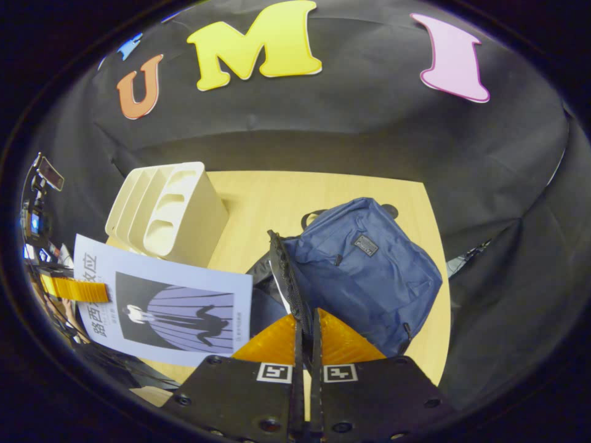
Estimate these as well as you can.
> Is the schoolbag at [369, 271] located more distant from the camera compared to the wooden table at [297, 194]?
No
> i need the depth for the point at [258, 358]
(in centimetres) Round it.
7
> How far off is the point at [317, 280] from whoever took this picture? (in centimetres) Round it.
35
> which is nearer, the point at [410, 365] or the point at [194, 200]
point at [410, 365]
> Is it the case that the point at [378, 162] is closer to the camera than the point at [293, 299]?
No
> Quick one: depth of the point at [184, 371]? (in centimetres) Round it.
28
